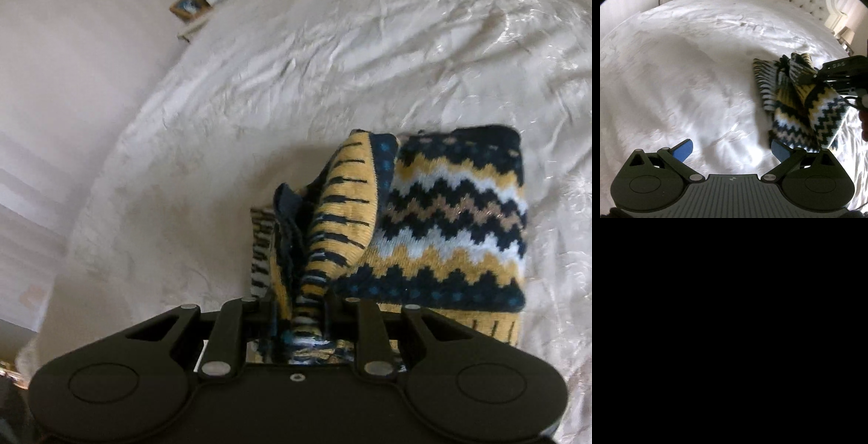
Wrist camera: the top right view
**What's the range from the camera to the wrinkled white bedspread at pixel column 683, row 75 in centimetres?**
Roughly 21.3cm.

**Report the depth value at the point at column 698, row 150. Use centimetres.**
Roughly 17.5cm.

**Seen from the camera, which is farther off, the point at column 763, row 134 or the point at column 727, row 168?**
The point at column 763, row 134.

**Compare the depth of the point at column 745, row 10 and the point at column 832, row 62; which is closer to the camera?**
The point at column 832, row 62.

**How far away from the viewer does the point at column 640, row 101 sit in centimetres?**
Roughly 16.6cm.

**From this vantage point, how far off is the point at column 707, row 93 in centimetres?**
Roughly 21.2cm.

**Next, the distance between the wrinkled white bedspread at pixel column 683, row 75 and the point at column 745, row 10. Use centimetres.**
Roughly 56.7cm.

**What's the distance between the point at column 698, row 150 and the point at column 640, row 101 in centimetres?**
Roughly 12.8cm.

